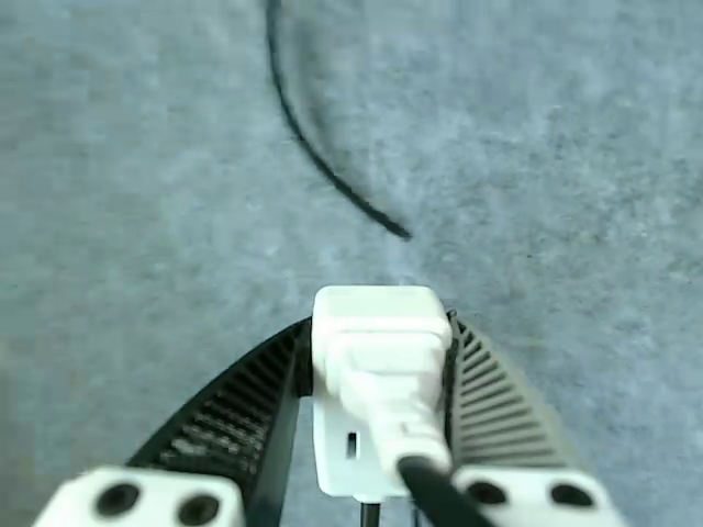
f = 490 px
What's the depth of the held plug at (379,374) in this frame? (in mm)
107 mm
What's the depth of the spot at pixel (74,123) in this frame? (in mm)
172 mm
What's the depth of the spot at pixel (337,452) in this frame? (in mm)
122 mm
What's the depth of the spot at pixel (89,78) in this frame? (in mm)
163 mm
What's the depth of the spot at pixel (575,240) in this frame? (in mm)
159 mm
What's the depth of the spot at pixel (32,49) in this frame? (in mm)
162 mm
how far the held plug at (379,374) from the spot at pixel (32,49)
(in mm)
155 mm
Give the depth of the spot at pixel (644,31) relative to the camera. (in mm)
132 mm
